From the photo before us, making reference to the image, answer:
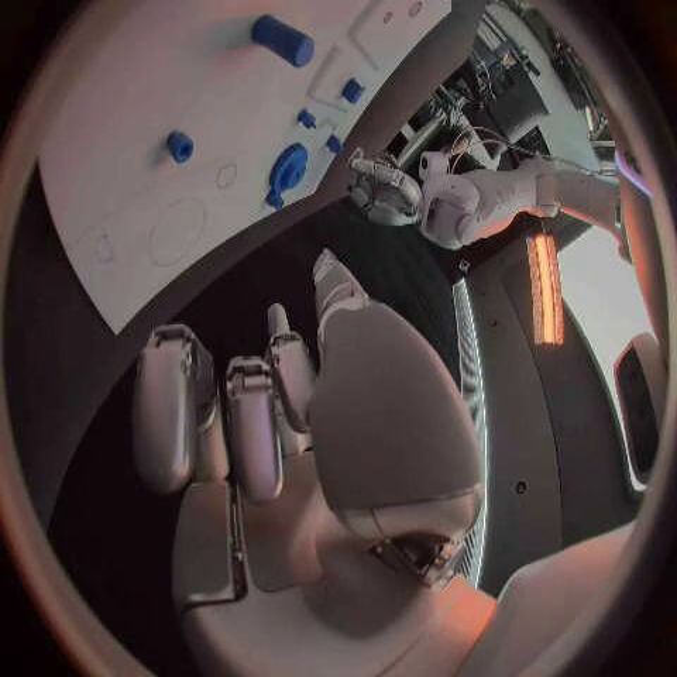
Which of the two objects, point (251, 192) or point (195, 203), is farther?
point (251, 192)

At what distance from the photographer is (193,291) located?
235 mm

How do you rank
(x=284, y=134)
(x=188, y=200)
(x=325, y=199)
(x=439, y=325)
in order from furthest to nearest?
1. (x=439, y=325)
2. (x=325, y=199)
3. (x=284, y=134)
4. (x=188, y=200)

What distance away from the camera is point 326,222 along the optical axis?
112.2cm

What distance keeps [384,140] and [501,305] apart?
1.994 meters

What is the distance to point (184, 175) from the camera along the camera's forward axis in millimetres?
95

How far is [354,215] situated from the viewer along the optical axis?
1.346 meters

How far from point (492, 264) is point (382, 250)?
70.87 inches

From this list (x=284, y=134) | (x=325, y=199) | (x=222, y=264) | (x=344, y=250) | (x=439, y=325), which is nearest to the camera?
(x=284, y=134)

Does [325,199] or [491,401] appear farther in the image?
[491,401]

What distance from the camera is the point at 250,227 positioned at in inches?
10.73

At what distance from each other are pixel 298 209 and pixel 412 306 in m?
1.260

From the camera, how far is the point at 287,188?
8.66 inches

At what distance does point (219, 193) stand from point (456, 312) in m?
2.510

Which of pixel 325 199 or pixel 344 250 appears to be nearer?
pixel 325 199

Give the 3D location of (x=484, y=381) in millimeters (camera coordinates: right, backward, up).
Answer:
(1339, -1359, -305)

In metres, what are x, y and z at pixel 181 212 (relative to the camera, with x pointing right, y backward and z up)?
(-0.132, -0.118, 0.087)

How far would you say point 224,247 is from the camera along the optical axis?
0.804 feet

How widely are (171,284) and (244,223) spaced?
0.388ft

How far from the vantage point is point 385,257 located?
141.5 cm

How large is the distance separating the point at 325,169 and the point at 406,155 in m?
1.435

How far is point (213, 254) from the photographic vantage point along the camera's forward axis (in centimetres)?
22.8

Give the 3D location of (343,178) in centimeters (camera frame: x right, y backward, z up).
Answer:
(2.8, -47.3, 36.9)
